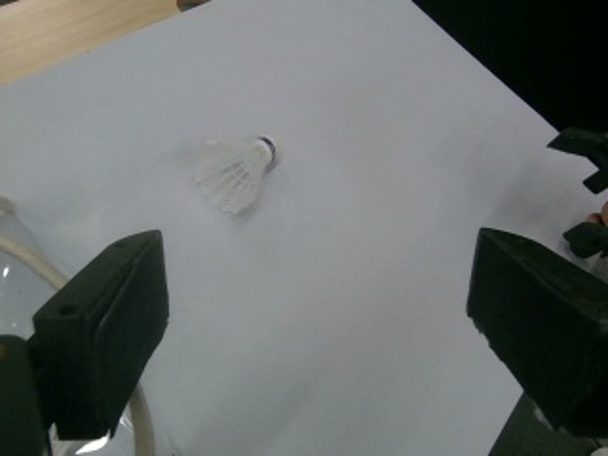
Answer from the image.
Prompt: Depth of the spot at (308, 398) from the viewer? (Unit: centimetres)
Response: roughly 31.6 centimetres

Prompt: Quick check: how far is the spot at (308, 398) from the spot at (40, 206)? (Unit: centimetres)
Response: roughly 25.5 centimetres

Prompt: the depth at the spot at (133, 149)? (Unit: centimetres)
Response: roughly 34.9 centimetres

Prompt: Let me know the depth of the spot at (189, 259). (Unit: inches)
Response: roughly 12.9 inches

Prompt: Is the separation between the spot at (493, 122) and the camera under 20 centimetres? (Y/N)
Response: N

